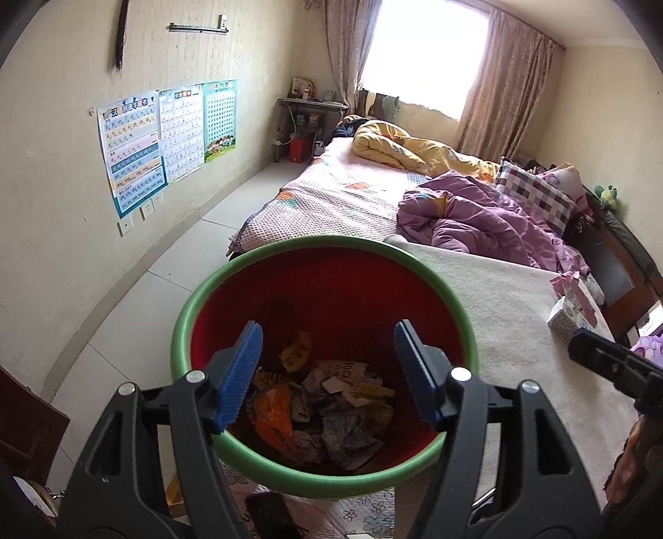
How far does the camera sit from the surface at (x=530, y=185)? Approximately 1343 mm.
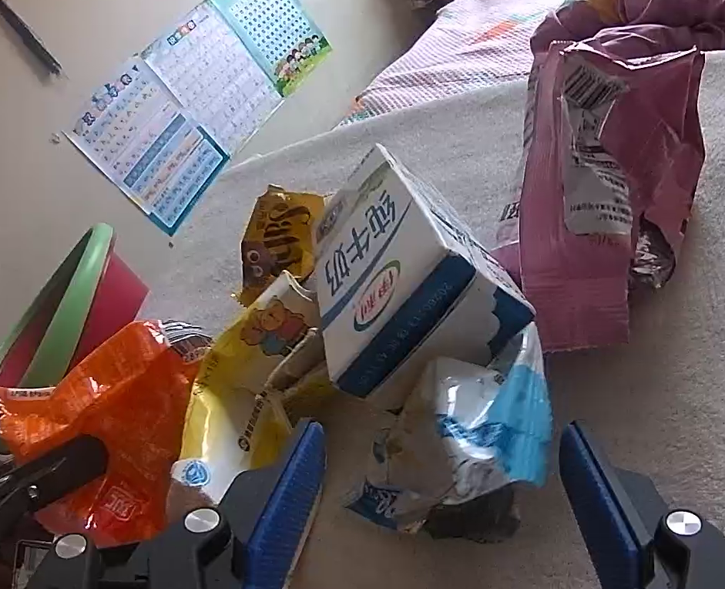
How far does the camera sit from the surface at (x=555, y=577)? Approximately 114 mm.
